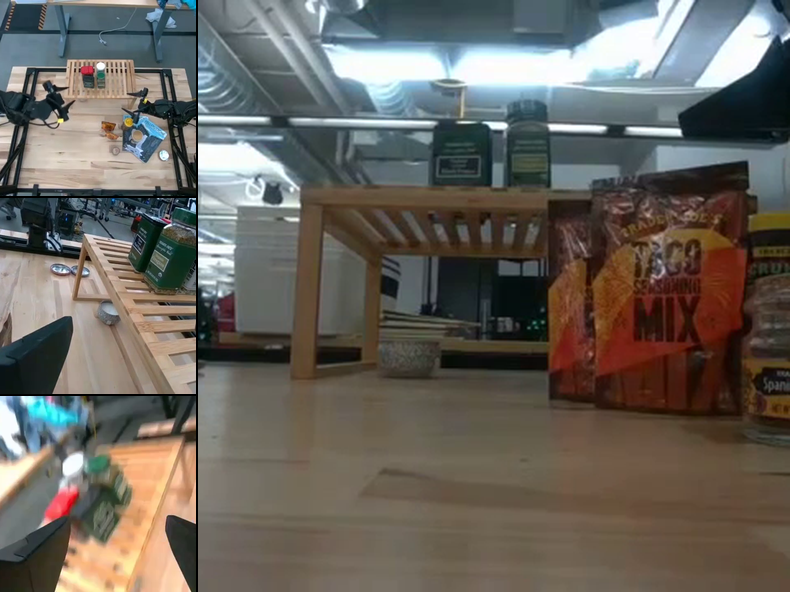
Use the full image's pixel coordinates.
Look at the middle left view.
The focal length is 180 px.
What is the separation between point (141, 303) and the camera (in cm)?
21.8

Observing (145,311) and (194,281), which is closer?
(145,311)

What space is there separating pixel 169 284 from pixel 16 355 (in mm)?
212

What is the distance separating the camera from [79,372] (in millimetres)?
306

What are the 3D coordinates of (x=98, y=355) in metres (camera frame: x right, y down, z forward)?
(0.002, 0.114, 0.344)

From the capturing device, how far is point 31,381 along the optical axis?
0.226 feet

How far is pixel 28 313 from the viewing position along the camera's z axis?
39.2 centimetres

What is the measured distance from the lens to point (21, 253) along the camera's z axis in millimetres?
603

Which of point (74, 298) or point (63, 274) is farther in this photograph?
point (63, 274)

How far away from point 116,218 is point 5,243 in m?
4.667

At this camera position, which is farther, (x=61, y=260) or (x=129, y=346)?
(x=61, y=260)

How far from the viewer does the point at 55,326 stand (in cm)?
9.0

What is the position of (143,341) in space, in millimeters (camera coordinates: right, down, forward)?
(42, 42, 162)

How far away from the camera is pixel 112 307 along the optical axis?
42.3 centimetres

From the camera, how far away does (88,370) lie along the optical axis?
0.312 metres

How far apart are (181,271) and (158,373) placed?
141mm

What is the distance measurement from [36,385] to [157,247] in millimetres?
216
